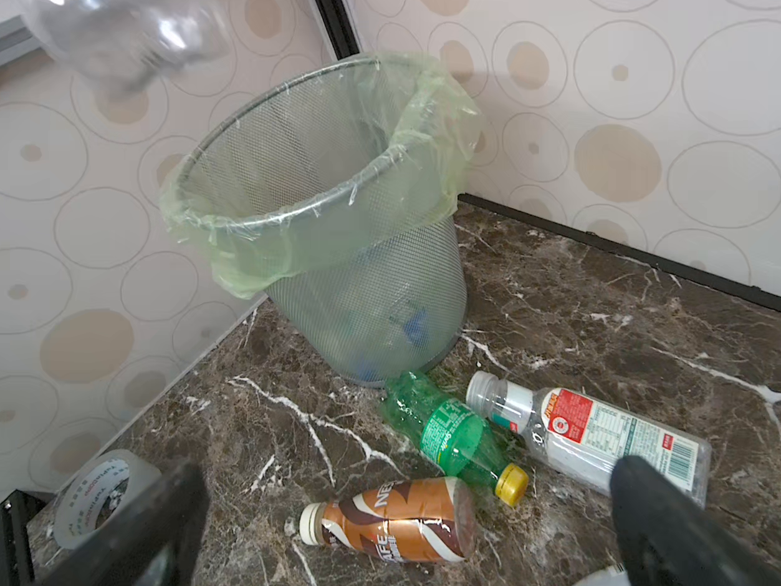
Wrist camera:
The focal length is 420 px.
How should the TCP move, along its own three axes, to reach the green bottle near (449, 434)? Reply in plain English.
In the end effector's own frame, reaching the green bottle near (449, 434) takes a move of 38 millimetres to the right, 235 millimetres down and 212 millimetres forward.
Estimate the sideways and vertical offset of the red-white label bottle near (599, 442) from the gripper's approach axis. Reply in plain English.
To line the gripper up with the red-white label bottle near (599, 442) in its own frame, it should move 161 millimetres to the right and 208 millimetres down.
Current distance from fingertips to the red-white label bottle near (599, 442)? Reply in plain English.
Straight-line range from the fingertips to the red-white label bottle near (599, 442): 321 millimetres.
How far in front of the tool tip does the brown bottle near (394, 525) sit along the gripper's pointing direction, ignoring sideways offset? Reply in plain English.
Along where the gripper points, the separation between its tips and the brown bottle near (394, 525) is 154 millimetres.
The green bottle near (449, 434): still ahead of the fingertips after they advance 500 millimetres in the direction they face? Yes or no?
No.
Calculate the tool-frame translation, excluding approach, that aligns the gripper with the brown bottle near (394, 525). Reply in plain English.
The gripper is lined up with the brown bottle near (394, 525) once it moves 12 millimetres to the left and 269 millimetres down.
